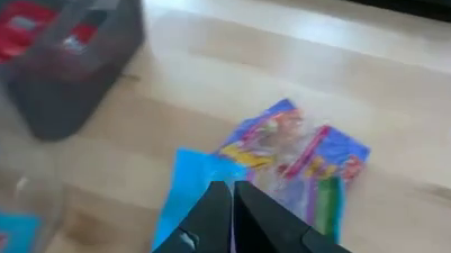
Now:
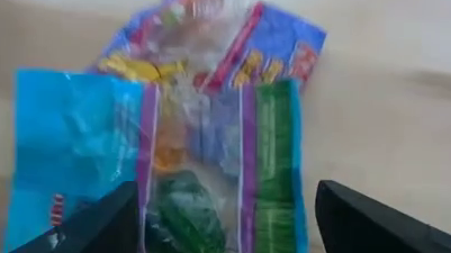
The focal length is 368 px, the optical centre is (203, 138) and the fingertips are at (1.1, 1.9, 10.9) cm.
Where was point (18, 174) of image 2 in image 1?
[165, 210]
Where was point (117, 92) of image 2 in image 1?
[230, 170]
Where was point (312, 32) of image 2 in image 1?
[360, 148]
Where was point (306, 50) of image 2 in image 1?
[354, 160]
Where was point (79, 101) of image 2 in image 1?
[207, 172]
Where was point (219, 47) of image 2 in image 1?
[296, 151]
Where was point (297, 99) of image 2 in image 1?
[342, 191]
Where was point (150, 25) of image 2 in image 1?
[253, 131]
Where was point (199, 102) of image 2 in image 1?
[280, 184]
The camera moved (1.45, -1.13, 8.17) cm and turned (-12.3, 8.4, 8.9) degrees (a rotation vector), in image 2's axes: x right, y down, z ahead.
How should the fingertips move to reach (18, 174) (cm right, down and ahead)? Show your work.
In image 1: (165, 210)
Lens distortion: small
With the camera's turn undone = (165, 210) rotated by (12.3, -8.4, -8.9) degrees = (116, 140)
Shift in x = 116 - 18 = 98 px
Pixels from centre = 116 - 203 = -87 px
Depth = (focal length * move right - pixels from centre * move ahead) / shift = (368 * 1.45 - (-87) * 8.17) / 98 = (533.6 - (-710.79)) / 98 = 1244.39 / 98 = 12.7 cm
Right of the camera = (x - centre x) * depth / focal length = (18 - 203) * 12.7 / 368 = -6.4 cm
Down from the camera = (y - centre y) * depth / focal length = (174 - 138) * 12.7 / 368 = 1.2 cm
Offset = (right, down, depth) - fingertips = (-6.4, 1.2, 12.7) - (1.1, 1.9, 10.9) = (-7.5, -0.7, 1.8) cm
Between the fingers? no
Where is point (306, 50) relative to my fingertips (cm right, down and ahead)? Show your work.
In image 1: (354, 160)
Lens distortion: small
With the camera's turn undone = (354, 160) rotated by (12.3, -8.4, -8.9) degrees = (292, 63)
Shift in x = 292 - 306 = -14 px
Pixels from centre = 292 - 203 = 89 px
Depth = (focal length * move right - pixels from centre * move ahead) / shift = (368 * 1.45 - 89 * 8.17) / (-14) = (533.6 - 727.13) / (-14) = -193.53 / (-14) = 13.8 cm
Right of the camera = (x - centre x) * depth / focal length = (306 - 203) * 13.8 / 368 = 3.9 cm
Down from the camera = (y - centre y) * depth / focal length = (50 - 138) * 13.8 / 368 = -3.3 cm
Offset = (right, down, depth) - fingertips = (3.9, -3.3, 13.8) - (1.1, 1.9, 10.9) = (2.8, -5.2, 2.9) cm
Between the fingers? no
